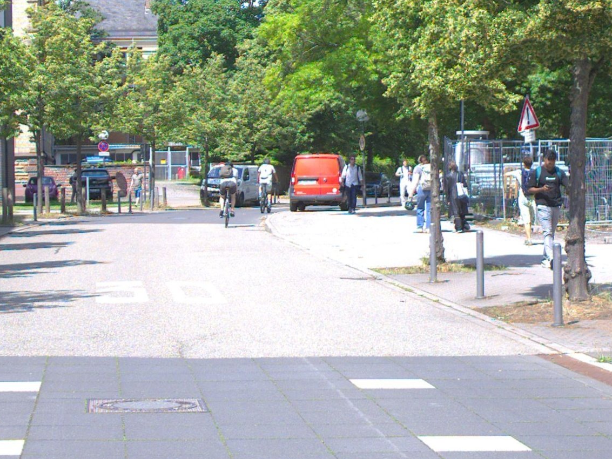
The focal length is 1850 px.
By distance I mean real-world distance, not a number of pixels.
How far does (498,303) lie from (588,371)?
21.8 feet

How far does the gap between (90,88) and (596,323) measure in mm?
41071

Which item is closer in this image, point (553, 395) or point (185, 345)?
point (553, 395)

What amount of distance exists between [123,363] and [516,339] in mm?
4113

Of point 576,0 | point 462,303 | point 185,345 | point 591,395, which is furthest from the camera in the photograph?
point 462,303

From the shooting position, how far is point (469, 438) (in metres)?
11.0

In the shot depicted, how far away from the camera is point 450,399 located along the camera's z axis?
1279cm

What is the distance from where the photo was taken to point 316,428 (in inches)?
448

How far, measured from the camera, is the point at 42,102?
167ft

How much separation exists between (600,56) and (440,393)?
6022mm

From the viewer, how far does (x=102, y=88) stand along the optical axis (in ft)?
191

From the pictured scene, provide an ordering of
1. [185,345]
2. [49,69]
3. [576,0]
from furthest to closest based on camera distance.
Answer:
[49,69] > [576,0] > [185,345]

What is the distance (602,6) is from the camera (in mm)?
17444

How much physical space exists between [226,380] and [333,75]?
2144 inches

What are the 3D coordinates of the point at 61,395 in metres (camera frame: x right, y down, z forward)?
(-1.71, 1.15, 12.96)

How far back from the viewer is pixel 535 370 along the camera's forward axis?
1479 centimetres

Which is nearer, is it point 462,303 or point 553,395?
point 553,395

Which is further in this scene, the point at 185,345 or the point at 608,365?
the point at 185,345

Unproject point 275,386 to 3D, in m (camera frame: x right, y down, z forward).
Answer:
(-0.22, 1.13, 13.48)

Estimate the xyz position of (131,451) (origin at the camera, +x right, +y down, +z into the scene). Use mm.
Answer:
(-972, 1229, 10323)

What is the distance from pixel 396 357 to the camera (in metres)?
15.6

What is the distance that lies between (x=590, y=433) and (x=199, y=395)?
9.88 ft

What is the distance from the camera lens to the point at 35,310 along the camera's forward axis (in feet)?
65.6
